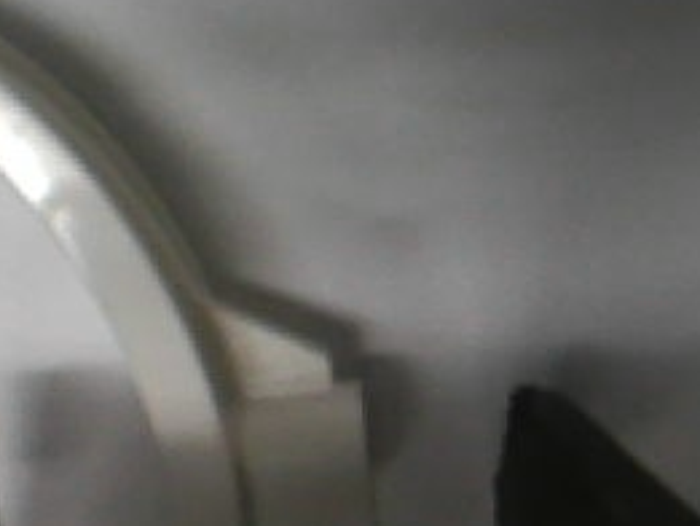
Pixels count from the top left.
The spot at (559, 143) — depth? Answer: about 5.0 inches
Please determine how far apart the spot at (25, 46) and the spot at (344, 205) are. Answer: about 1.4 inches
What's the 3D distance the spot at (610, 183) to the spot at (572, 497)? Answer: about 1.5 inches
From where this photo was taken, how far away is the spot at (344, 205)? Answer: about 5.0 inches
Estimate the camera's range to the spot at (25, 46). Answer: about 4.9 inches
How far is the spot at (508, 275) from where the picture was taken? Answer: about 5.1 inches
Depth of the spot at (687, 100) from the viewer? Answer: about 5.0 inches
